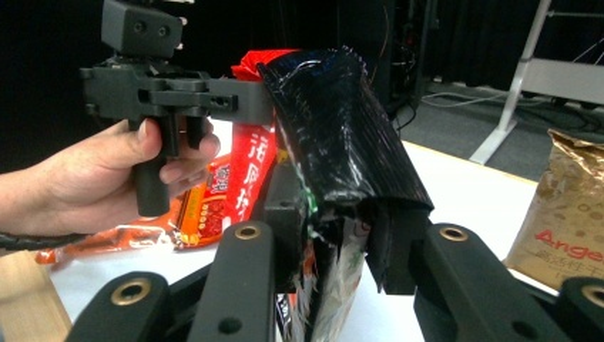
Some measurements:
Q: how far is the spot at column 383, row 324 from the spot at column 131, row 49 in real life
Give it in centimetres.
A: about 31 cm
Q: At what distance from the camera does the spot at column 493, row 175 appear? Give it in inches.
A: about 18 in
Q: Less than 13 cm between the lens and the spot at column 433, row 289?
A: yep
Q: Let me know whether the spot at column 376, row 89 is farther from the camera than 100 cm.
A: yep
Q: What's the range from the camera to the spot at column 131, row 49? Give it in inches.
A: about 8 in
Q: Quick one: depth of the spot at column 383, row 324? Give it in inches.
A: about 12 in
